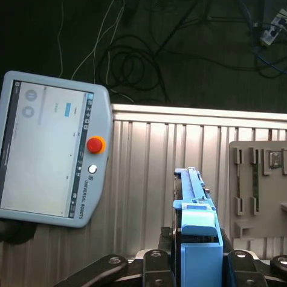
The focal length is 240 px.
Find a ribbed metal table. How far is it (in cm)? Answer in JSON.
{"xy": [149, 148], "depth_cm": 52.7}
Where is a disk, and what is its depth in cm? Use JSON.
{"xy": [194, 195], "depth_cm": 14.3}
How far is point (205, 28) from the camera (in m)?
1.38
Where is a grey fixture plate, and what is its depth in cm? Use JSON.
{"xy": [279, 184], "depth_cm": 53.7}
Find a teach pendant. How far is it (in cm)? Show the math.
Pixel: (46, 157)
Edges: (38, 222), (61, 79)
Span in pixels = sqrt((61 - 38)^2 + (222 - 79)^2) = 145 px
Physical span: about 29.5 cm
Depth = focal length * physical span / span in pixels = 240 * 29.5 / 145 = 48.8 cm
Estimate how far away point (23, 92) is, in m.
0.48
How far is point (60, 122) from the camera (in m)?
0.49
